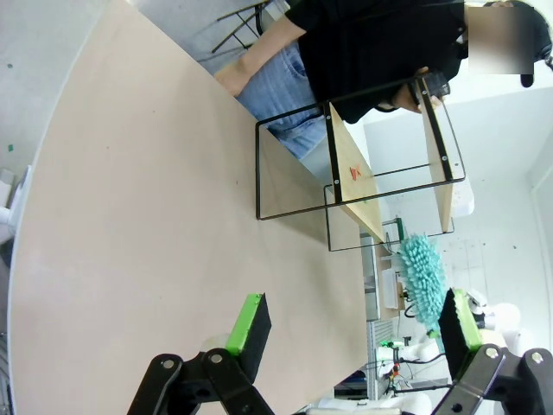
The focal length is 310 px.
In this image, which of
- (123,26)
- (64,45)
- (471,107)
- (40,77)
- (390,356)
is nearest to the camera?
(40,77)

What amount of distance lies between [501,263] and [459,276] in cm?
51.9

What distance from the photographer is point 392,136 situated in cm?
254.5

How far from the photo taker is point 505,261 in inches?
107.42

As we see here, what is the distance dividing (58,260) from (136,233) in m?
0.103

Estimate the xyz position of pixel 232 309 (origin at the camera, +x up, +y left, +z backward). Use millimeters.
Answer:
(-147, 67, -454)

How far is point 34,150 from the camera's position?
229mm

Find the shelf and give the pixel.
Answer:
(360,208)

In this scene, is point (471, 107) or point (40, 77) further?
point (471, 107)

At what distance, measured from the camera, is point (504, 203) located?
2868 millimetres

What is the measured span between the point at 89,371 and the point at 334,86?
2.506 ft

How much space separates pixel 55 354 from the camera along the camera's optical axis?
20.9cm

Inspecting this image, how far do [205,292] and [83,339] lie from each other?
19.2cm

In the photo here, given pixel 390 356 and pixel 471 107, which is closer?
pixel 390 356

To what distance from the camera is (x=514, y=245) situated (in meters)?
2.700

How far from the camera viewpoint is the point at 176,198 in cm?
39.5

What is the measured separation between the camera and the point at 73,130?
0.268 metres

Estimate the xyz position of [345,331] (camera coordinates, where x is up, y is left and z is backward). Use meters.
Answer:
(-0.373, -0.215, -0.916)
